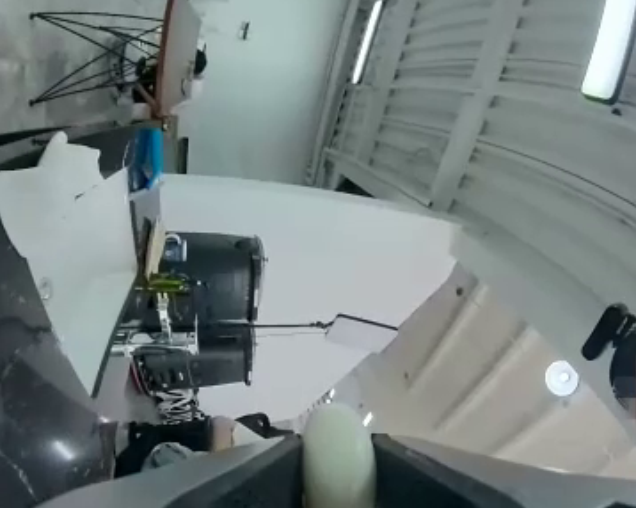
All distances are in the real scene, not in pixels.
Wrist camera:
pixel (512, 274) to pixel (475, 233) dist: 0.47 metres
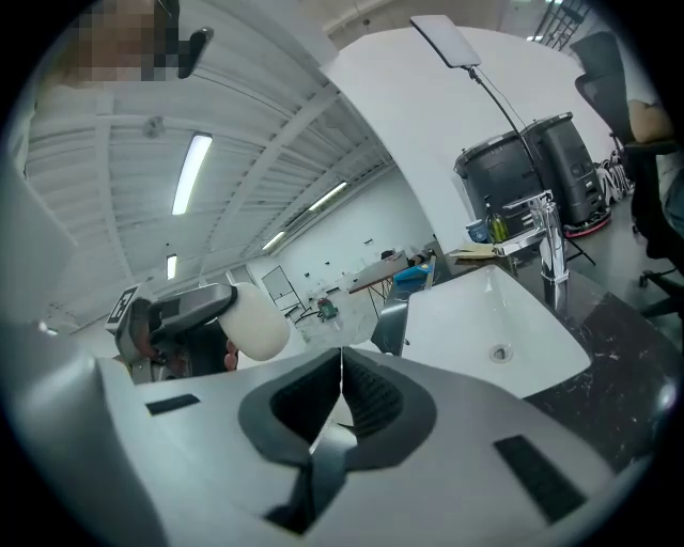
pixel (470, 312) to pixel (479, 291) dist: 0.09 metres
